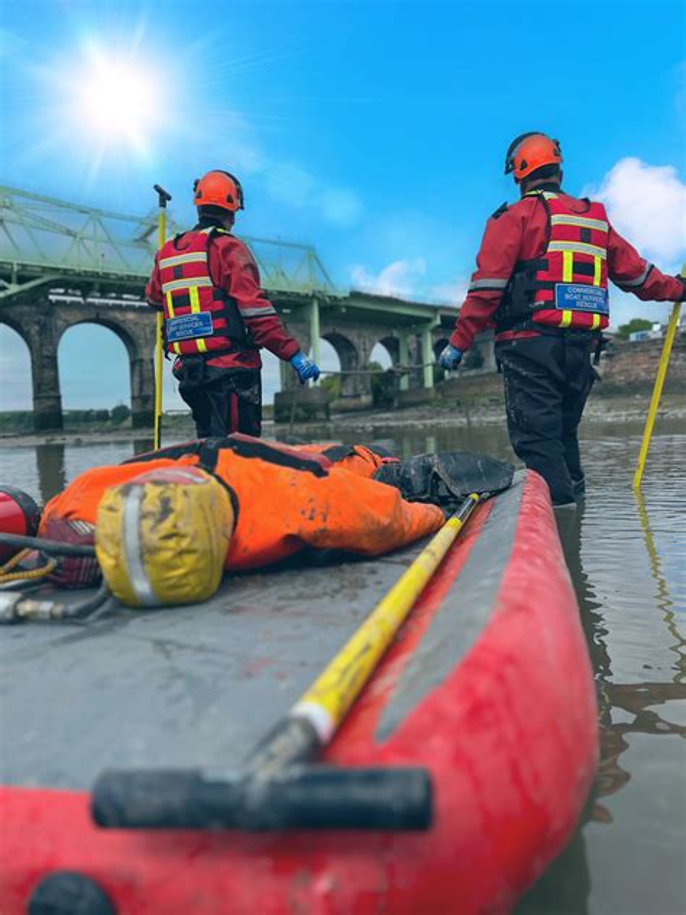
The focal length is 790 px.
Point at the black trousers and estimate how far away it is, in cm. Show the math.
Pixel: (549, 404)
Endpoints: (543, 335), (556, 504)
Span in the image = √((556 − 543)² + (504 − 335)²) = 169 px
Physical span ≈ 70.8 cm
Depth = focal length × physical span / span in the image = 790 × 70.8 / 169 = 331.0 cm
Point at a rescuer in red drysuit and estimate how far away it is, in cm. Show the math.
Pixel: (219, 316)
Endpoints: (198, 180), (236, 429)
Span in the image = √((236 − 198)² + (429 − 180)²) = 252 px
Physical span ≈ 112.9 cm
Depth = focal length × physical span / span in the image = 790 × 112.9 / 252 = 353.9 cm
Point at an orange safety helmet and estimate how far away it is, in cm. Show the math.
Pixel: (531, 154)
Endpoints: (505, 165), (559, 142)
Span in the image = √((559 − 505)² + (165 − 142)²) = 59 px
Physical span ≈ 24.2 cm
Depth = focal length × physical span / span in the image = 790 × 24.2 / 59 = 324.0 cm
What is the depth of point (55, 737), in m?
1.43
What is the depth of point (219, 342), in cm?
355.0
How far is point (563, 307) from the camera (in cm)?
316.4
